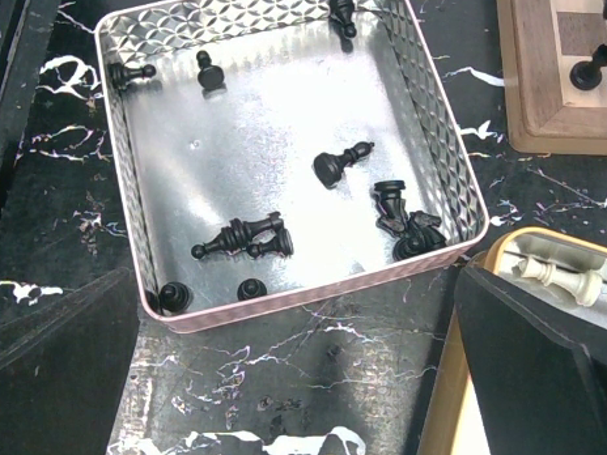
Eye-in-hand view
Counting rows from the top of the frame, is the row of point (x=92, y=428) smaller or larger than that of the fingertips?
The row number is larger for point (x=92, y=428).
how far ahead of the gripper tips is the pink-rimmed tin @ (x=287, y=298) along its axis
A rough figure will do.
6 centimetres more.
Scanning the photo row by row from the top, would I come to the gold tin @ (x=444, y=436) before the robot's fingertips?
No.
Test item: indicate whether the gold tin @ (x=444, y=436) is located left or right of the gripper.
right
